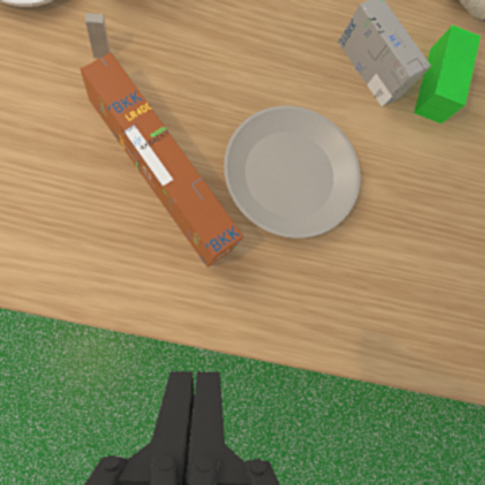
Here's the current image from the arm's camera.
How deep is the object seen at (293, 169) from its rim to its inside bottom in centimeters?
1.4

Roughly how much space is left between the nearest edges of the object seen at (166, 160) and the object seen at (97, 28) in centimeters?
3.5

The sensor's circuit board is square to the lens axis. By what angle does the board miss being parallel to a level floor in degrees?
16

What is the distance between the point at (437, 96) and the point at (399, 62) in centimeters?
6.6

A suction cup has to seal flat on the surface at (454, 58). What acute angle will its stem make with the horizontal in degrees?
90

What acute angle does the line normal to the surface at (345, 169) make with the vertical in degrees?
31

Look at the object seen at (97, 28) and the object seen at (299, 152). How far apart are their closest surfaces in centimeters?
17.6

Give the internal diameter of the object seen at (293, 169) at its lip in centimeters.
15.5

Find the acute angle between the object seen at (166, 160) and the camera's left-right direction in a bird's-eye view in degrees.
54

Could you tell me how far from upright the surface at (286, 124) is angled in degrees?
61

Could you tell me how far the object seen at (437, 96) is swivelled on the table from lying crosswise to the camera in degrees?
72

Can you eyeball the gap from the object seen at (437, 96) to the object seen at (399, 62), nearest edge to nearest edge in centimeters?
2.2

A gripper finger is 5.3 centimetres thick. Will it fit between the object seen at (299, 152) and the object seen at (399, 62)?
Yes

